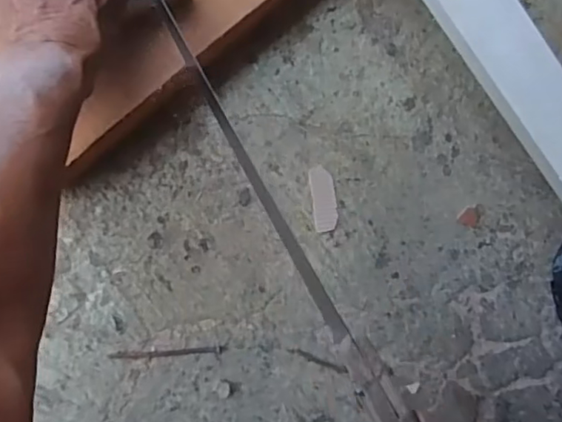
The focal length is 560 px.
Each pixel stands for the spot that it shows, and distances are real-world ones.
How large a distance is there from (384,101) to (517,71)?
138 millimetres

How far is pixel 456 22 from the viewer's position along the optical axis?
1.528ft

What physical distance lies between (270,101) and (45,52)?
228 millimetres

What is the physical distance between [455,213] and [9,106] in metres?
0.416

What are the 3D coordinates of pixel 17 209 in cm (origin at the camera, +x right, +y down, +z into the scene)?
(-13.3, -0.1, 29.8)

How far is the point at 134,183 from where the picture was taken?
535 mm

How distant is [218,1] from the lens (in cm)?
47.2

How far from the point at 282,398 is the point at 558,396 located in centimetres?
30.4

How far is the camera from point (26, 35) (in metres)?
0.377

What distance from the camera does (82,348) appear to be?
1.748ft

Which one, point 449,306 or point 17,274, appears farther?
point 449,306

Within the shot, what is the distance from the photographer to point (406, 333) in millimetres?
573

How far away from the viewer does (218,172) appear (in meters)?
0.546

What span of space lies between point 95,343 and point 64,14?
29.6cm

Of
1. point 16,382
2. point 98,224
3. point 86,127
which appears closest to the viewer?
point 16,382

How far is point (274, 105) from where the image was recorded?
55.1 cm

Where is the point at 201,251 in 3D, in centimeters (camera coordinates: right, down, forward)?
(-7.3, 3.8, 54.5)

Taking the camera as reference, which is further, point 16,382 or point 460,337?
point 460,337

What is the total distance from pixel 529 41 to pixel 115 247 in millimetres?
409

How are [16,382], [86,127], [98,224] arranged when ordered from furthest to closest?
[98,224], [86,127], [16,382]

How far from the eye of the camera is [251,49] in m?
0.542

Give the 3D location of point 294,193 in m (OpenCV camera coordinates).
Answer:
(0.015, -0.018, 0.554)

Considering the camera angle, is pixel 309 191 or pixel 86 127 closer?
pixel 86 127
